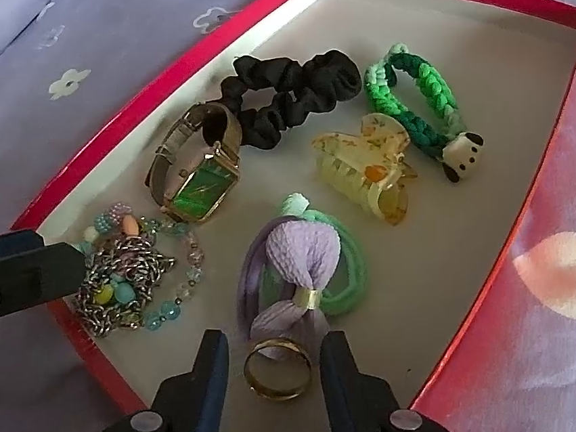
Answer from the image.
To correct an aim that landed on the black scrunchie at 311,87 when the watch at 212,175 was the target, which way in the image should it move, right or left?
left
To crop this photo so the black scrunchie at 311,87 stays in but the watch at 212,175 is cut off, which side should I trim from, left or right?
left
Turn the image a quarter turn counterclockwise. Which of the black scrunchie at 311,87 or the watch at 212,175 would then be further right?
the watch
